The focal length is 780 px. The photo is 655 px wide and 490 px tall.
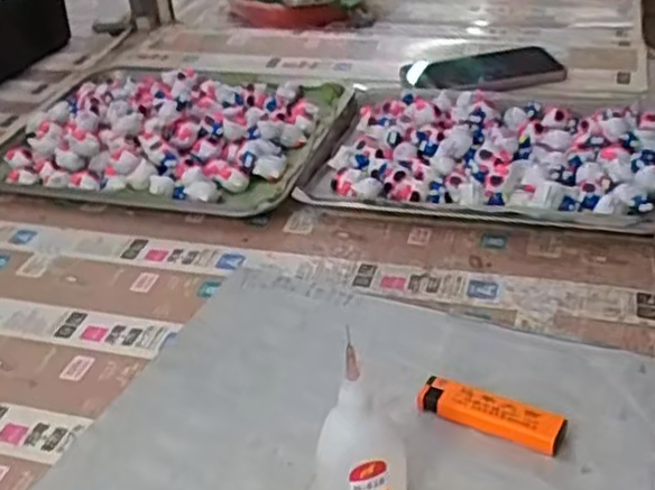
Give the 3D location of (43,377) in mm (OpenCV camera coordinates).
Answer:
(-186, 86, 503)

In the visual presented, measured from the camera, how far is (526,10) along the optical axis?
3.396ft

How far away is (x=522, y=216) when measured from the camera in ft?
1.919

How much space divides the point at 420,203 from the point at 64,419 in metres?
0.303

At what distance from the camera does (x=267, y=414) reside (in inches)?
18.09

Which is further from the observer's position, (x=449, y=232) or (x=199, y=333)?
(x=449, y=232)

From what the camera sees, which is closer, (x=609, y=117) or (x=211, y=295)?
(x=211, y=295)

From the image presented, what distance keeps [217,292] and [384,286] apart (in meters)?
0.121

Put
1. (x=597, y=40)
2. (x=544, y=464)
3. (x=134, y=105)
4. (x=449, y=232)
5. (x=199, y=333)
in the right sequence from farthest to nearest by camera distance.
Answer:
(x=597, y=40) → (x=134, y=105) → (x=449, y=232) → (x=199, y=333) → (x=544, y=464)

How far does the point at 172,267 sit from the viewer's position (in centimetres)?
59.7

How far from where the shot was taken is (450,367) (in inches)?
19.10

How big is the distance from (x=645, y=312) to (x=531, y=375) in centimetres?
9.9

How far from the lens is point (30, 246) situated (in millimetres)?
632

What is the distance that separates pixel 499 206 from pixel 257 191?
0.206 metres

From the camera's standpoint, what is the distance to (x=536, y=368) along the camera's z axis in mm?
472

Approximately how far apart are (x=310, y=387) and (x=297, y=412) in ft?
0.070

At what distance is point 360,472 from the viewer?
377 millimetres

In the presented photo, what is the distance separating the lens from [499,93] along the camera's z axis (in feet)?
2.457

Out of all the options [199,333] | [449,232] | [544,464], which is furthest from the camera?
[449,232]

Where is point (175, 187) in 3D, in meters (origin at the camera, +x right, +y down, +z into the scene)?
(-0.128, -0.048, 0.656)

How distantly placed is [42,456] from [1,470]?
2.3 cm

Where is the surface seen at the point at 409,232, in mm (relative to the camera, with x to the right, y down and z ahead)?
(64, -9, 606)

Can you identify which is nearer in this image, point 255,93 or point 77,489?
point 77,489
